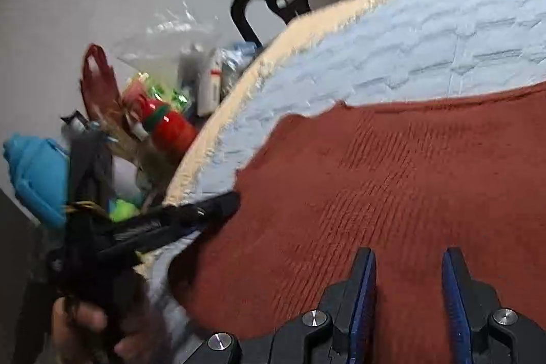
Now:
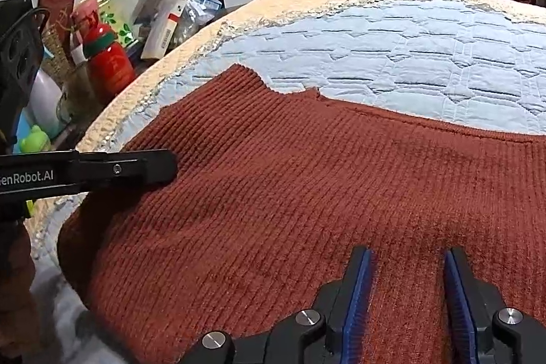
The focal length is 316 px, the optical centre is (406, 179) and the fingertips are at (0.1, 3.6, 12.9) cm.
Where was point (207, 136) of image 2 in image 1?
[261, 168]
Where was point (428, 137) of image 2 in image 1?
[434, 118]
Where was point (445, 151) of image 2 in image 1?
[448, 126]
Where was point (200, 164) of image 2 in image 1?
[257, 192]
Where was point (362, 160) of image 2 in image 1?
[379, 153]
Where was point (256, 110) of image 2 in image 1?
[297, 135]
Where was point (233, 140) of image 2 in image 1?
[280, 166]
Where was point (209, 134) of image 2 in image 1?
[262, 166]
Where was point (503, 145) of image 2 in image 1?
[500, 105]
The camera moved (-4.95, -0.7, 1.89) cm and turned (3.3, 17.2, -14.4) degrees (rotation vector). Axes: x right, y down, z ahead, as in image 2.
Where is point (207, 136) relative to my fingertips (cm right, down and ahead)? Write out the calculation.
Match in image 1: (261, 168)
Lens distortion: too large to triangulate
Estimated depth ≈ 16.0 cm
Right of the camera ≈ -11.8 cm
Down from the camera ≈ -2.6 cm
Offset = (right, down, depth) − fingertips = (-11.8, -2.6, 16.0) − (0.1, 3.6, 12.9) = (-11.9, -6.2, 3.1) cm
Between the fingers? no
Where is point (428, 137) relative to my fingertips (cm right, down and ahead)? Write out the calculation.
Match in image 1: (434, 118)
Lens distortion: small
Without the rotation = (434, 118) rotated by (-3.3, -17.2, 14.4) degrees = (351, 133)
Disparity in x = 351 − 428 = -77 px
Pixels from centre = 351 − 406 = -55 px
Depth = (focal length × move right − pixels from centre × move ahead) ÷ disparity = (316 × (-4.95) − (-55) × 1.89) ÷ (-77) = (-1564.2 − (-103.95)) ÷ (-77) = -1460.25 ÷ (-77) = 19.0 cm
Right of the camera = (x − centre x) × depth ÷ focal length = (428 − 406) × 19.0 ÷ 316 = 1.3 cm
Down from the camera = (y − centre y) × depth ÷ focal length = (137 − 179) × 19.0 ÷ 316 = -2.5 cm
Offset = (right, down, depth) − fingertips = (1.3, -2.5, 19.0) − (0.1, 3.6, 12.9) = (1.2, -6.1, 6.1) cm
Between the fingers? no
